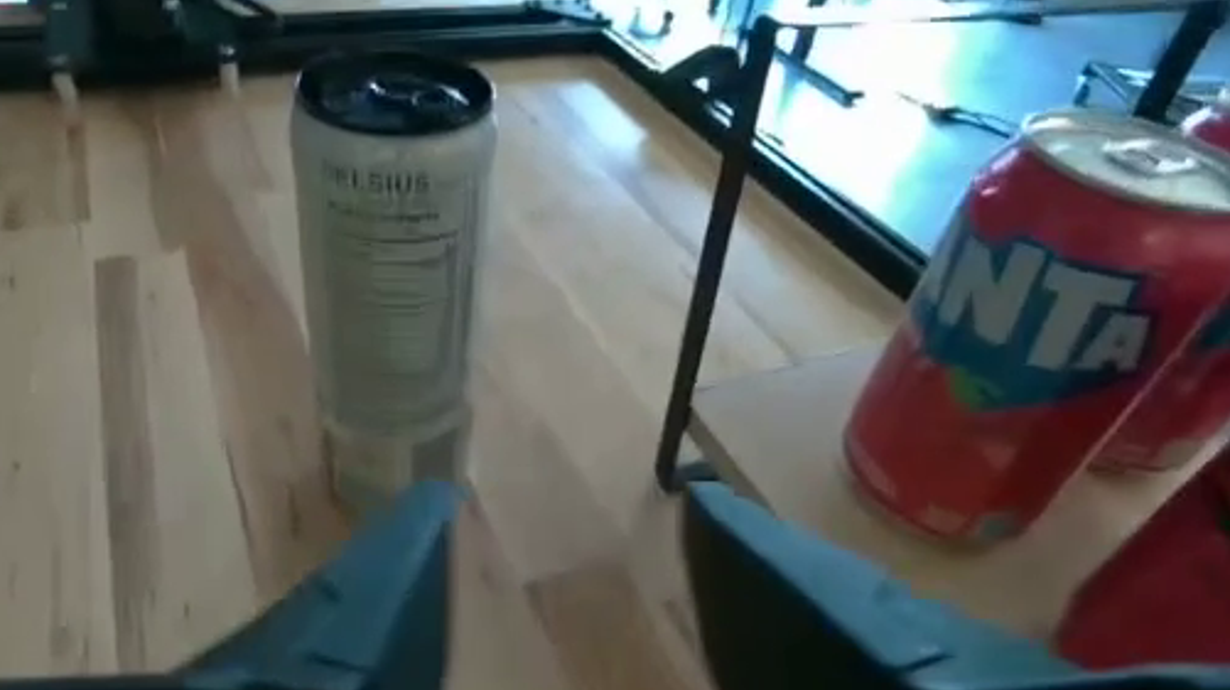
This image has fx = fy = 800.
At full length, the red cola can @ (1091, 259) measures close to 13 centimeters.
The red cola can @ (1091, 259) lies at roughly 19 centimeters from the camera.
